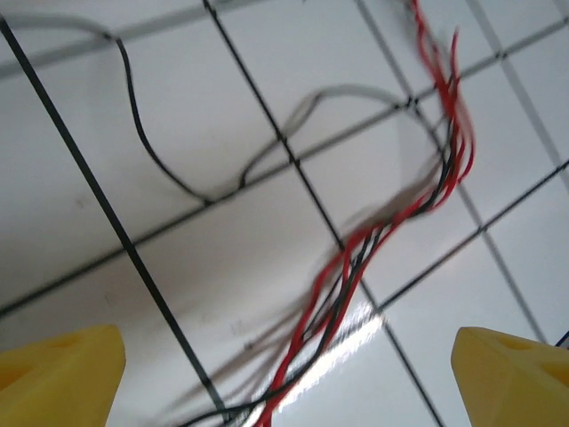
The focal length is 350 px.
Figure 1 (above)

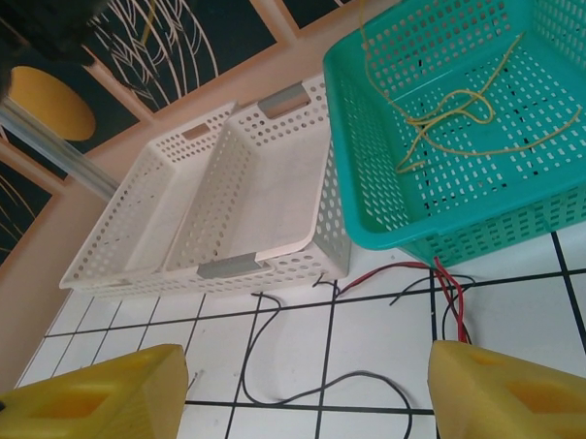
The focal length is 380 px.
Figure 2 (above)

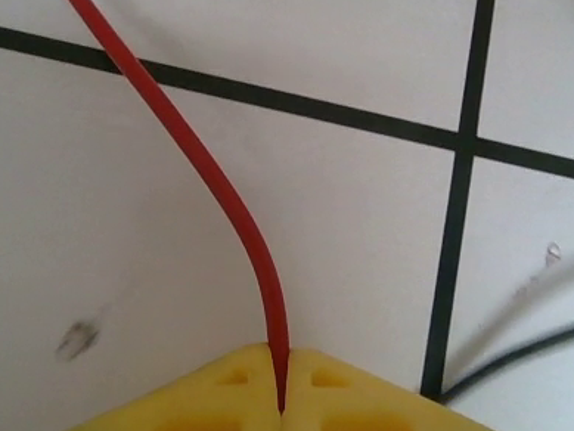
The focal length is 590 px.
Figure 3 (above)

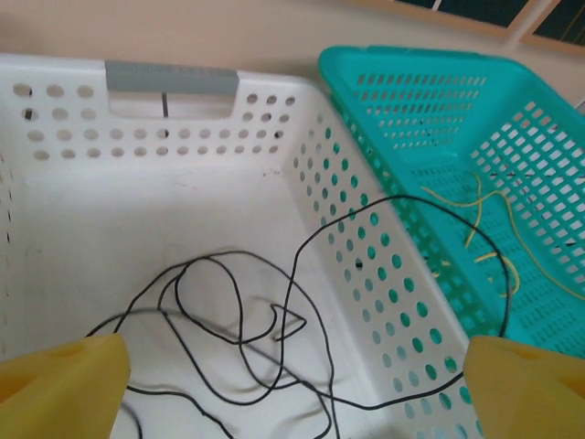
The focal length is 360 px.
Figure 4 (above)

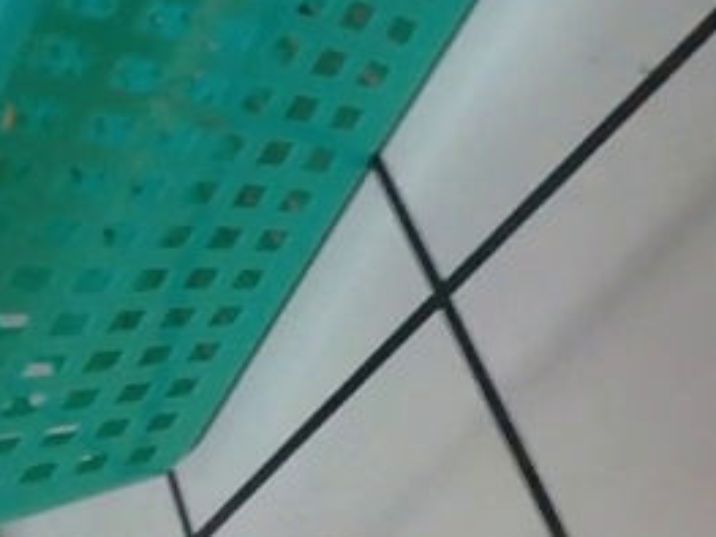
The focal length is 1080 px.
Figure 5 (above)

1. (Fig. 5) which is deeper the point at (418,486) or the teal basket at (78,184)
point at (418,486)
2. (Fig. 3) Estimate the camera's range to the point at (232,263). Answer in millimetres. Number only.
105
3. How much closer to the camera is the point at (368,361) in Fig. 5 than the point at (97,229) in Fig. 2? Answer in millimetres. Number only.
428
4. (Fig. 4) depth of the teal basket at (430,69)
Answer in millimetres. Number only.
306
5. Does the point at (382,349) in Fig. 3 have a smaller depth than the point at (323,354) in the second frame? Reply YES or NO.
YES
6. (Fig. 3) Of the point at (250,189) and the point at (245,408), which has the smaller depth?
point at (245,408)
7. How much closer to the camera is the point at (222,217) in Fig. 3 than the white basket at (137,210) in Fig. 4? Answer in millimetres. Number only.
143
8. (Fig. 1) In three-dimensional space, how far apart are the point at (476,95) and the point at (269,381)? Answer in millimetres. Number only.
241
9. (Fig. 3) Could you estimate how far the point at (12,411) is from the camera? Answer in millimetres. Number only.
98
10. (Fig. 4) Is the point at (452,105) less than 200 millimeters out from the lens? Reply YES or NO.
NO
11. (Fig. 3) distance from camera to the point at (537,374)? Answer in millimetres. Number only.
112
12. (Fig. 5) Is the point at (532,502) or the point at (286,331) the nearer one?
point at (532,502)
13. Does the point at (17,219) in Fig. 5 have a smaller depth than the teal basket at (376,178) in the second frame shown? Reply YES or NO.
YES
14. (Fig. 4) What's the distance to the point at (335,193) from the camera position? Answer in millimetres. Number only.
254
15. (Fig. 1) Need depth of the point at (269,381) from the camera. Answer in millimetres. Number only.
182
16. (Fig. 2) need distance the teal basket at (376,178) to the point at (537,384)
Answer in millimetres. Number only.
308
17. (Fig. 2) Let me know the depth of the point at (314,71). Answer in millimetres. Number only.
638
